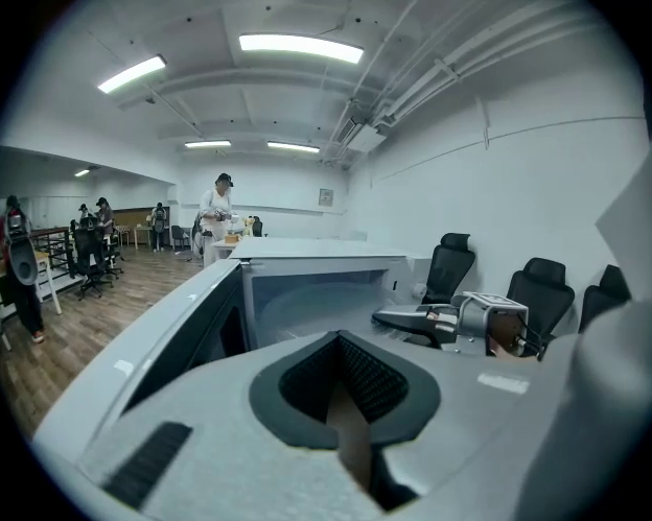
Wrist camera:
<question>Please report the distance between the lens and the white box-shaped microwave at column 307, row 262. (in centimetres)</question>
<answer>25.9</answer>
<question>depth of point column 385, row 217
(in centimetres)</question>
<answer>289.4</answer>
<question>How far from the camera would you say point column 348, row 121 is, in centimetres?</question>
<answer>233.2</answer>
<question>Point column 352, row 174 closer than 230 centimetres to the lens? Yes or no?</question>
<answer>No</answer>
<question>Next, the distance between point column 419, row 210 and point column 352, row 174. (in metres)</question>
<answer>3.351</answer>
